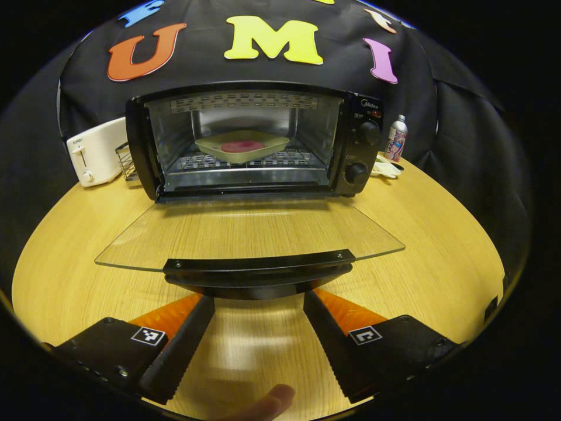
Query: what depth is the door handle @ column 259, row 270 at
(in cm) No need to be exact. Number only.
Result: 10
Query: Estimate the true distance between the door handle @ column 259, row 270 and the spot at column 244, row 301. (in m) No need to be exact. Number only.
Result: 0.08
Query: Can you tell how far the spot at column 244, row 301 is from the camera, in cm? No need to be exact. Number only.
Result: 15
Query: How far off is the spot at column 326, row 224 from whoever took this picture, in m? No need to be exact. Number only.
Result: 0.25
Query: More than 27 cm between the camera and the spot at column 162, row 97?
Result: No
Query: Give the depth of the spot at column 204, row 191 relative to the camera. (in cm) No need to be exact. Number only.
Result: 25
